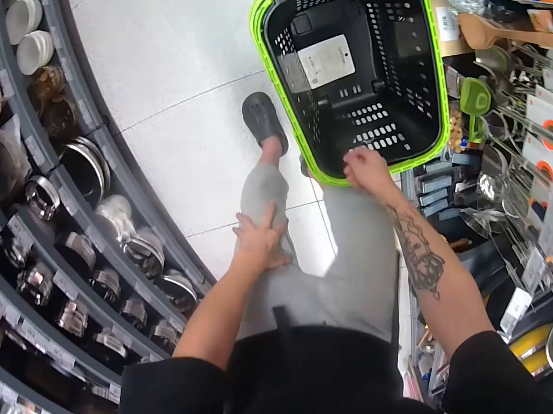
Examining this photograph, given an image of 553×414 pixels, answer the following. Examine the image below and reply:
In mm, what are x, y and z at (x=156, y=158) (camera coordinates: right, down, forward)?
(-515, -203, 1172)

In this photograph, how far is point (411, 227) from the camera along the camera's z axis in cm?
41.0

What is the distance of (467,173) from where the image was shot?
96.3 cm

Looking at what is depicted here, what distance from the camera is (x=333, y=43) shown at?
828 mm

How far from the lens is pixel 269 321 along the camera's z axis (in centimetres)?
50.5

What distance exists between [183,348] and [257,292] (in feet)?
0.79

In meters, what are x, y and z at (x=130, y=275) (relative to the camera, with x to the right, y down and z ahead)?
(-0.575, 0.253, 1.022)

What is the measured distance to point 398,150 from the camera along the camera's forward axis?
74.1 centimetres

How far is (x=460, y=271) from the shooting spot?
0.32 meters

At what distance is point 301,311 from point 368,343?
0.479ft

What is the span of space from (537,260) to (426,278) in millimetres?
252

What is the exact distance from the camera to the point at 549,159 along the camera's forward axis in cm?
38.3

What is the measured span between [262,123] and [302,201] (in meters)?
0.42

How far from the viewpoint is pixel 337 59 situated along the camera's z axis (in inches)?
34.22

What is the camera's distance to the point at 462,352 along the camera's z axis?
0.25m

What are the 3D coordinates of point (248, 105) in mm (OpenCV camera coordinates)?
(-108, -359, 1004)

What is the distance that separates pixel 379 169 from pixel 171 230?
1.03m
